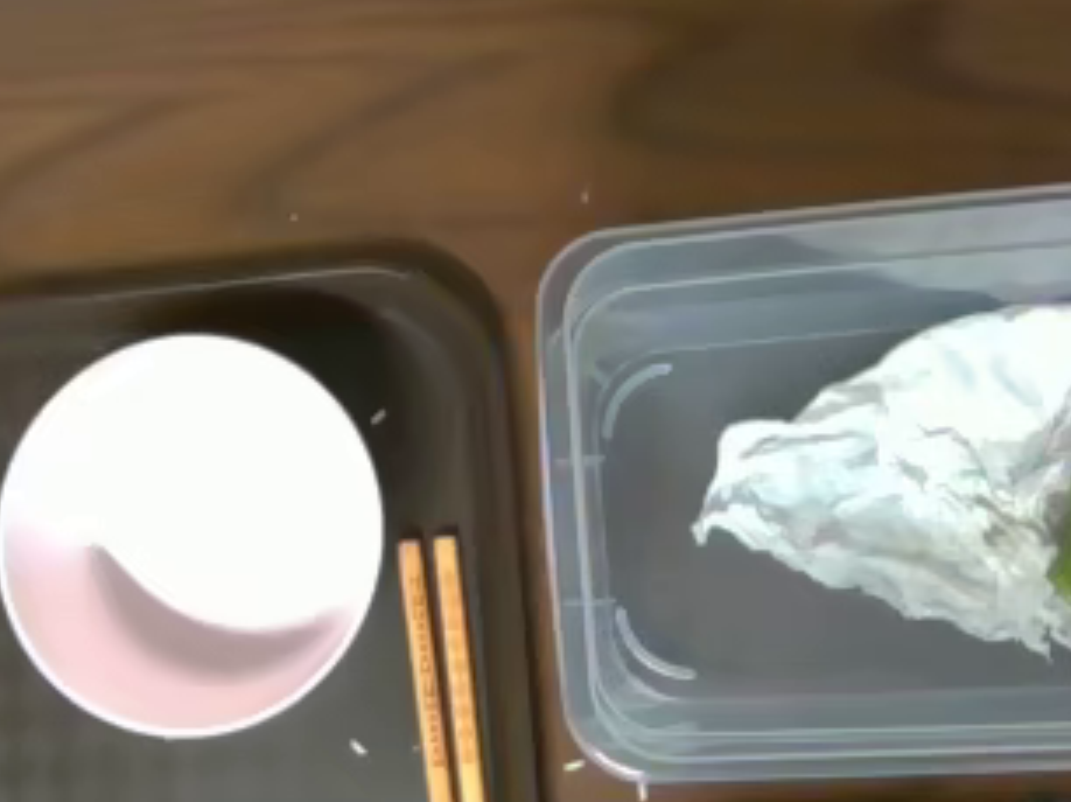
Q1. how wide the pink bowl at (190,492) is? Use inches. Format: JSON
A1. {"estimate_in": 4.8}

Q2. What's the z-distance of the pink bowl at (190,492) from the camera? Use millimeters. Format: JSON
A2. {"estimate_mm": 378}

